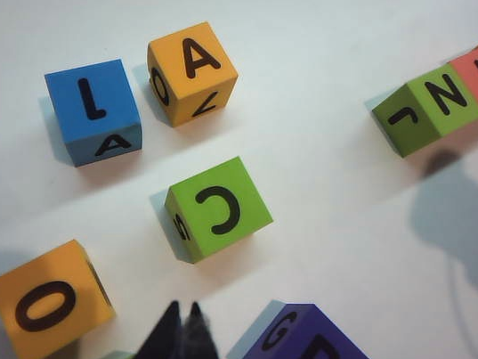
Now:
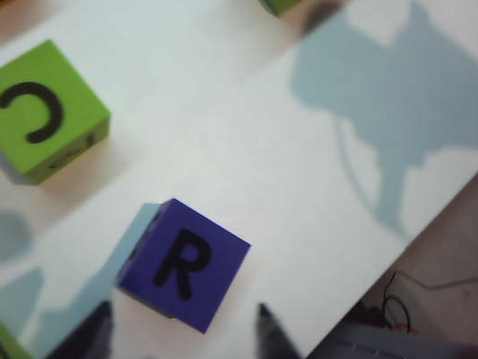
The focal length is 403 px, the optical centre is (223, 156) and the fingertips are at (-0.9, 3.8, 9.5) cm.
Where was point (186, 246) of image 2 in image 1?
[319, 350]
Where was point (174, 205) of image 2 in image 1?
[313, 310]
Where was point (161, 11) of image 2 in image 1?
[307, 139]
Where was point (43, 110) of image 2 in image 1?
[226, 210]
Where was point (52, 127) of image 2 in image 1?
[230, 224]
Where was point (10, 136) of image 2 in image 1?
[201, 225]
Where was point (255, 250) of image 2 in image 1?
out of view
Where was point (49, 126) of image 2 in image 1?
[229, 222]
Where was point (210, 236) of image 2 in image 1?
[340, 346]
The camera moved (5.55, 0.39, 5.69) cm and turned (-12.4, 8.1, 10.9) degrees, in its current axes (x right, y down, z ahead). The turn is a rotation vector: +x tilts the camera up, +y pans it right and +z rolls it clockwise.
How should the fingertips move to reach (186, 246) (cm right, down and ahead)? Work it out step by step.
Match in image 1: (319, 350)
Lens distortion: small
Corrected for the turn = (319, 350) rotated by (12.4, -8.1, -10.9) degrees = (280, 234)
Shift in x = 280 − 186 = 94 px
Pixels from centre = 280 − 223 = 57 px
Depth = (focal length × move right − pixels from centre × move ahead) / shift = (403 × 5.55 − 57 × 5.69) / 94 = (2236.65 − 324.33) / 94 = 1912.32 / 94 = 20.3 cm
Right of the camera = (x − centre x) × depth / focal length = (186 − 223) × 20.3 / 403 = -1.9 cm
Down from the camera = (y − centre y) × depth / focal length = (246 − 156) × 20.3 / 403 = 4.5 cm
From the fingertips = (right, down, depth) − fingertips = (-1.9, 4.5, 20.3) − (-0.9, 3.8, 9.5) = (-1.0, 0.7, 10.8) cm
Between the fingers? no
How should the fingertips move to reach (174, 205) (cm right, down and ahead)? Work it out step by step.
Match in image 1: (313, 310)
Lens distortion: small
Corrected for the turn = (313, 310) rotated by (12.4, -8.1, -10.9) degrees = (269, 201)
Shift in x = 269 − 174 = 95 px
Pixels from centre = 269 − 223 = 46 px
Depth = (focal length × move right − pixels from centre × move ahead) / shift = (403 × 5.55 − 46 × 5.69) / 95 = (2236.65 − 261.74) / 95 = 1974.91 / 95 = 20.8 cm
Right of the camera = (x − centre x) × depth / focal length = (174 − 223) × 20.8 / 403 = -2.5 cm
Down from the camera = (y − centre y) × depth / focal length = (205 − 156) × 20.8 / 403 = 2.5 cm
From the fingertips = (right, down, depth) − fingertips = (-2.5, 2.5, 20.8) − (-0.9, 3.8, 9.5) = (-1.6, -1.3, 11.3) cm
Between the fingers? no
